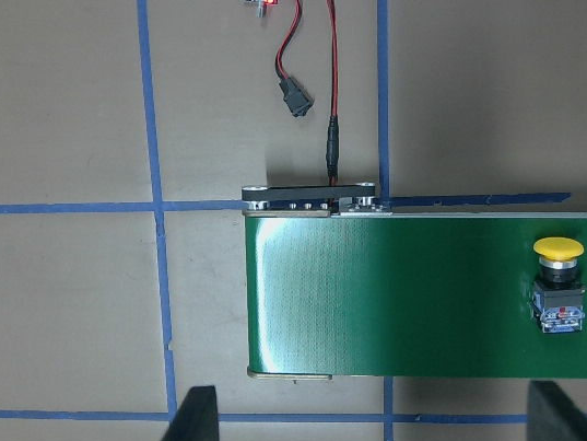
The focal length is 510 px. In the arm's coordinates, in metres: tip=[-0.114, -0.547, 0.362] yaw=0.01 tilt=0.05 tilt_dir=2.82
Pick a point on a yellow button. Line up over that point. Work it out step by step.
Yellow button: at (558, 248)
Where the gripper would land: (361, 243)
Gap right in the image: about 0.167 m
Gap up in the image: about -0.005 m
Image right, in the arm's axes = (cos(yaw), sin(yaw)) = (cos(0.01), sin(0.01)) = (1.000, 0.010)
Image up, in the arm's axes = (-sin(yaw), cos(yaw)) = (-0.010, 1.000)
Move = gap right * image right + gap up * image up = 0.167 * (1.000, 0.010) + (-0.005) * (-0.010, 1.000) = (0.167, -0.003) m
Goal = tip + move = (-0.114, -0.547) + (0.167, -0.003) = (0.053, -0.550) m
Length of the move = sqrt(0.167^2 + (-0.003)^2) = 0.167 m
Lined up already (within 0.02 m)? 0.167 >= 0.02, so no
